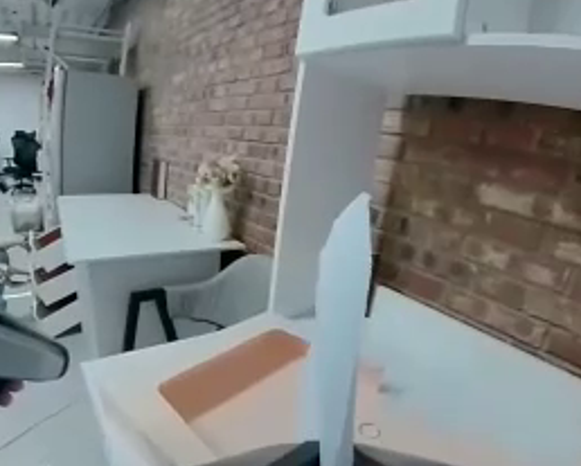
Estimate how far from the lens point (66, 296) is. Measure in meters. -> I'd say 1.744 meters.
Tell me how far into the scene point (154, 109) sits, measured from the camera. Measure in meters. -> Around 2.220 meters.
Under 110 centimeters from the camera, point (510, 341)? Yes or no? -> Yes.
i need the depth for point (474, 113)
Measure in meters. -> Around 0.645 meters.
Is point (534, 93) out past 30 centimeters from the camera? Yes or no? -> Yes.
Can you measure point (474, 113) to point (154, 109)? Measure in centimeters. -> It comes to 212.1 centimeters.
